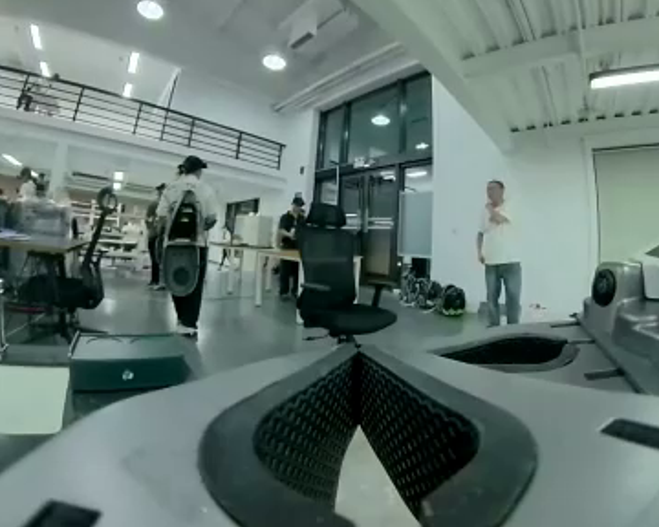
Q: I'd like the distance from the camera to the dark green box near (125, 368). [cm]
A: Around 50.7 cm.
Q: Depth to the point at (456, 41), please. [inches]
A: Depth: 65.6 in.
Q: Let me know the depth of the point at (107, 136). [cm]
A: The depth is 439.2 cm.
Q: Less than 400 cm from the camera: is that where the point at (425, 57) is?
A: Yes.
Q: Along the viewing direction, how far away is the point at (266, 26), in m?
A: The point at (266, 26) sits about 4.610 m away.
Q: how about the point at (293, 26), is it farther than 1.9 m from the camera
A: Yes.
